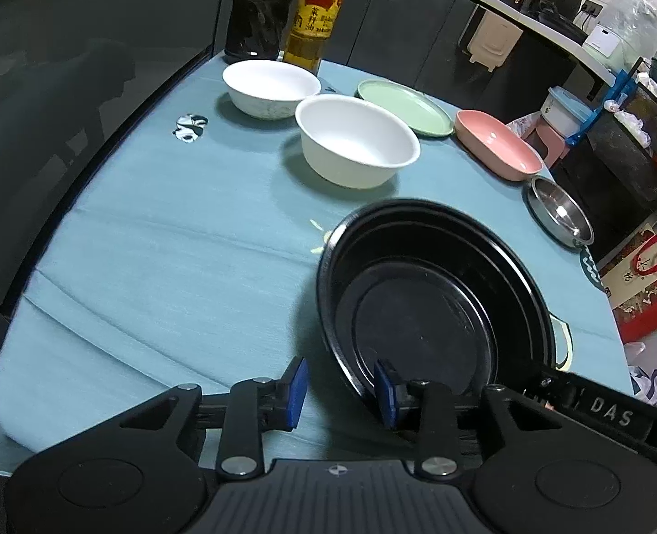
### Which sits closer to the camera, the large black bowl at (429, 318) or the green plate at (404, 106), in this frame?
Going with the large black bowl.

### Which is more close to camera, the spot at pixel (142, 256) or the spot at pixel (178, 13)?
The spot at pixel (142, 256) sits closer.

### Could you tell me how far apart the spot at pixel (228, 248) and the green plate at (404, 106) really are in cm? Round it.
My estimate is 35 centimeters.

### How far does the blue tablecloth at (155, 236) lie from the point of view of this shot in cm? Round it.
21 centimeters.

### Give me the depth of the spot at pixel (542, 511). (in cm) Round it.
About 4 centimeters from the camera.

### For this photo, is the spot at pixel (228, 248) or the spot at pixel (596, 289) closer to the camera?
The spot at pixel (228, 248), by the look of it.

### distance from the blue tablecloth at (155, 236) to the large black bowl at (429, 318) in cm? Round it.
~19 centimeters

